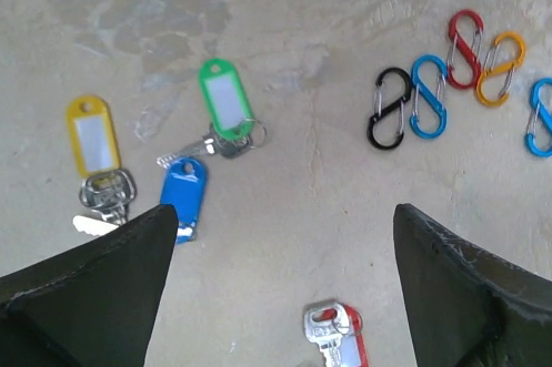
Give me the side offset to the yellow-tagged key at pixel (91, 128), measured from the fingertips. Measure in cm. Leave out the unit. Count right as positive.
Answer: -11
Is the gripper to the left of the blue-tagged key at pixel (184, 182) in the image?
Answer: no
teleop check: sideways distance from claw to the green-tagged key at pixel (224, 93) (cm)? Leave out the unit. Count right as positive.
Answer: -4
